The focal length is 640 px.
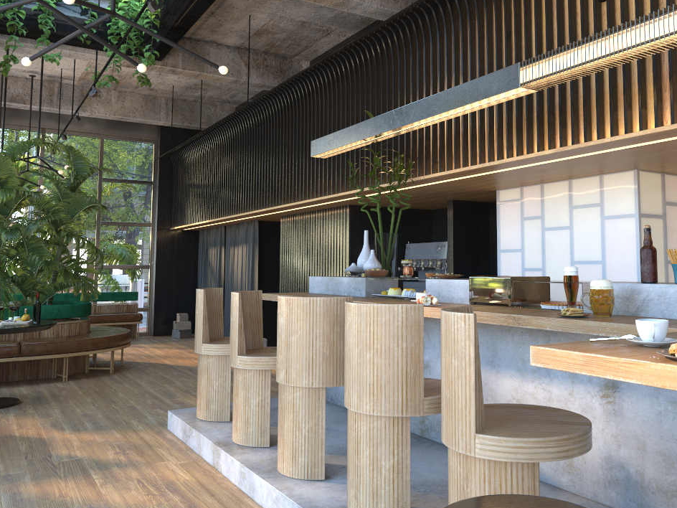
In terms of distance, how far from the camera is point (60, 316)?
26.3 feet

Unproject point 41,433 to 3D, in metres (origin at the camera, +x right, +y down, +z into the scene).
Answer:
(-2.28, 1.38, 5.29)

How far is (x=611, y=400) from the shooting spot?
9.81ft

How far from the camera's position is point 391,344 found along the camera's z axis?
279 centimetres

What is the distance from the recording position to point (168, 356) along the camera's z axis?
9628 millimetres

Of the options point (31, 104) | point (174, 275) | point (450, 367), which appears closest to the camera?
point (450, 367)

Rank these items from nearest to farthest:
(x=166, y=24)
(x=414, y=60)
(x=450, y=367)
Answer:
(x=450, y=367)
(x=414, y=60)
(x=166, y=24)

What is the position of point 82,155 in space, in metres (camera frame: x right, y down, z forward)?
(-3.47, -1.35, 8.95)

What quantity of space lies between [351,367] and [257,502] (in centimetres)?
119

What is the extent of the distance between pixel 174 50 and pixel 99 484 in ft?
20.8

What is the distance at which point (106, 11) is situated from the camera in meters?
3.88

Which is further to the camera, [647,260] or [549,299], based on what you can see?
[549,299]

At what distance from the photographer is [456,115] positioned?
4249 millimetres

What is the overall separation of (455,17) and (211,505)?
3912mm

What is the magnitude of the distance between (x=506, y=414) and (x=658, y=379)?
104 centimetres

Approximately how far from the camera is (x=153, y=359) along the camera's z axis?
942 cm

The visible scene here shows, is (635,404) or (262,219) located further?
(262,219)

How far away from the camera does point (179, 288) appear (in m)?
12.8

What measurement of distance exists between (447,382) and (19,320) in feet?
17.9

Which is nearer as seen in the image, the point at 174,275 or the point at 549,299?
the point at 549,299

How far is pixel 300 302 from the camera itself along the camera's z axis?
3536 millimetres

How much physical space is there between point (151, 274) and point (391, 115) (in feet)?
29.6

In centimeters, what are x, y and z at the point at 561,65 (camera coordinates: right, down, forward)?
(120, -101, 327)
